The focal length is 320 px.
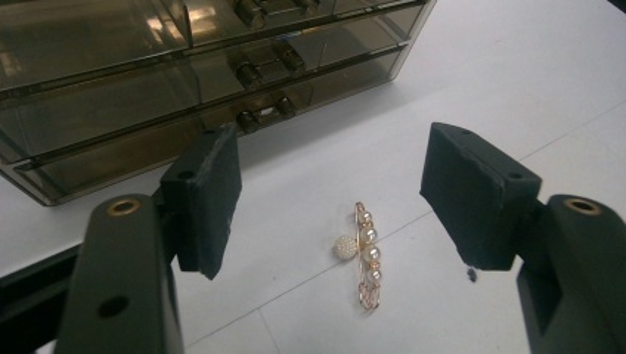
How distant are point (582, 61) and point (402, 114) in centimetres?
23.8

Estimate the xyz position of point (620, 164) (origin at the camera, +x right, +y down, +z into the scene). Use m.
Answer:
(0.246, -0.010, 0.255)

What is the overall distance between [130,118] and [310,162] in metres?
0.098

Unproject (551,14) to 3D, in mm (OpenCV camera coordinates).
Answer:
(270, -185, 360)

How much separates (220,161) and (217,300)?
3.34 inches

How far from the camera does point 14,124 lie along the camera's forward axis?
0.113 m

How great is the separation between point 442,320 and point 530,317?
10.6cm

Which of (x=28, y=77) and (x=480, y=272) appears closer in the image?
(x=28, y=77)

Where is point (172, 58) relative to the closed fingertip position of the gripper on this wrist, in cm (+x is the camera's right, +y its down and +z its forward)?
(-6.1, -4.3, 1.9)

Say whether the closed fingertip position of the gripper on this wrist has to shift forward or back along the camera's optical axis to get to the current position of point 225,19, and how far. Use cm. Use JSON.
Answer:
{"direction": "forward", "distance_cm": 1.9}

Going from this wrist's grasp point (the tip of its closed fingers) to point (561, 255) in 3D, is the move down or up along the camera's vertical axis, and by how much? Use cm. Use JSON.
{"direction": "down", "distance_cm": 2.0}

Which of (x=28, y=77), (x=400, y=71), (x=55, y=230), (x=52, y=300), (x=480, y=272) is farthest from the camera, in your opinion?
(x=400, y=71)

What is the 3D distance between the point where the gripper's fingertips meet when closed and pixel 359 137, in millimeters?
111

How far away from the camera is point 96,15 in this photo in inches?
3.96

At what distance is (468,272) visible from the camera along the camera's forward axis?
0.594ft

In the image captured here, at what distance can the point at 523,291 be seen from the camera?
74 mm

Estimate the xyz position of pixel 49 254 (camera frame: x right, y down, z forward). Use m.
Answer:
(-0.119, 0.035, 0.144)

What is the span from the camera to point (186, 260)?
0.276 ft

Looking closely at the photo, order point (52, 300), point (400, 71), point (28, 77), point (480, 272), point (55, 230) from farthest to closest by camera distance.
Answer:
point (400, 71), point (480, 272), point (55, 230), point (28, 77), point (52, 300)

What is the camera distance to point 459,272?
0.590 feet

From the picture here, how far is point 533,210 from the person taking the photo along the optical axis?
3.08 inches

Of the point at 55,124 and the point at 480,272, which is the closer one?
the point at 55,124

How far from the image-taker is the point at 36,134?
0.395ft

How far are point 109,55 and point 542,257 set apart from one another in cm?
14.4

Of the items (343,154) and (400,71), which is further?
(400,71)

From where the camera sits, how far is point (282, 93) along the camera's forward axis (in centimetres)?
18.5

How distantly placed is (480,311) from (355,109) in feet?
0.475
